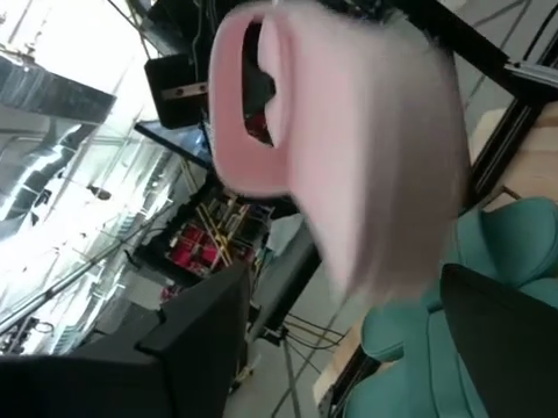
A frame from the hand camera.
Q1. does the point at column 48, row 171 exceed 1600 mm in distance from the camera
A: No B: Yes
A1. B

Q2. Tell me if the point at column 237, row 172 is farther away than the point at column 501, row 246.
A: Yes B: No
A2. B

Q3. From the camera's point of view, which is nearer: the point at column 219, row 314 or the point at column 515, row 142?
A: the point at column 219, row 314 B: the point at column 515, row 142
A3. A

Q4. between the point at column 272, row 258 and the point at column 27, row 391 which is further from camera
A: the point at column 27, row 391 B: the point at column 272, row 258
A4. B

